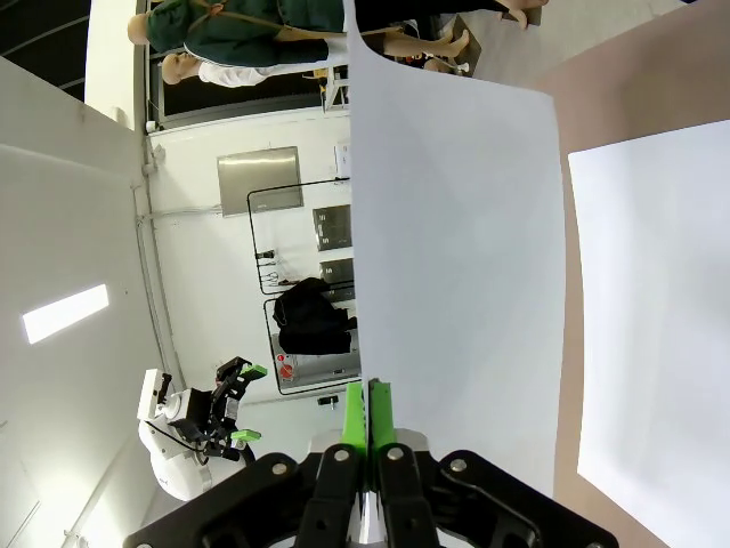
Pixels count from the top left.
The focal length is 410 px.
The distance from the camera to the spot at pixel (35, 361) is 1.97 m.
The camera is separated from the spot at pixel (183, 129) by 3.93 m.
The distance between the camera and the spot at pixel (215, 115) comes out to 3.95 m.
